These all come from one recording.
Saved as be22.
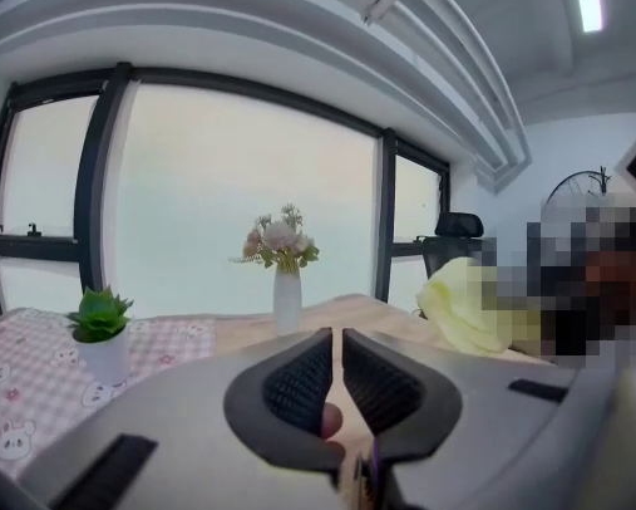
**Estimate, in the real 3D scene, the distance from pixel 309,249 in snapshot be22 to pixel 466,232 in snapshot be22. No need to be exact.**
The distance is about 1.22 meters.

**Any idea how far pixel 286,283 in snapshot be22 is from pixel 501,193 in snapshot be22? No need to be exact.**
Around 2.94 meters.

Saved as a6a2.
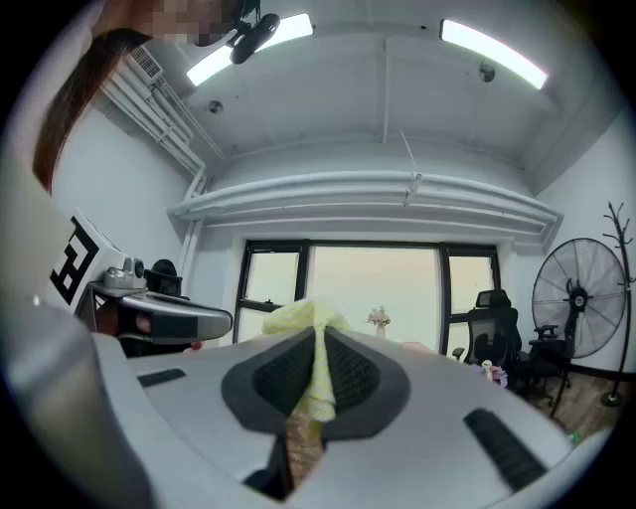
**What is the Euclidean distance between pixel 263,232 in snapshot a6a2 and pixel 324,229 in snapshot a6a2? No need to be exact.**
It's about 0.77 meters.

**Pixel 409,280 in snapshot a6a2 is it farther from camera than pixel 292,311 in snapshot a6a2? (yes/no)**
Yes.

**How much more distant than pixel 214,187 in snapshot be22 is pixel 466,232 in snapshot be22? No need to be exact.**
0.22 meters, approximately.

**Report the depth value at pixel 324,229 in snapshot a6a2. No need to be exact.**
1.60 meters from the camera.

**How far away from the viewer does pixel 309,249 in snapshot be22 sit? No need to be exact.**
0.43 meters or so.

